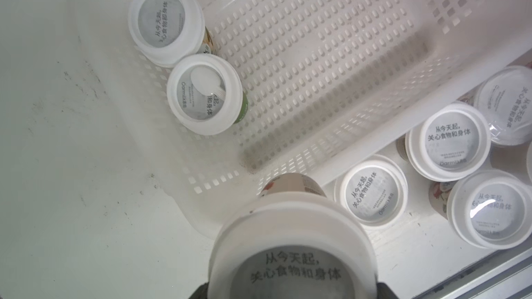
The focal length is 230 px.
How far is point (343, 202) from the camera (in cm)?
22.1
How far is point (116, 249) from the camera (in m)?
0.322
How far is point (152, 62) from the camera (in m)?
0.232
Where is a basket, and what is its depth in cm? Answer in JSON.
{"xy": [353, 42], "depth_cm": 28.5}
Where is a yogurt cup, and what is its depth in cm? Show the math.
Position in the image: (171, 34)
Opposite edges: (131, 35), (201, 11)
Size in pixels = √((201 - 131)² + (35 - 11)²) = 74 px
Real size ≈ 6.8 cm
Depth = focal length × real size / size in pixels = 230 × 6.8 / 74 = 21.1 cm
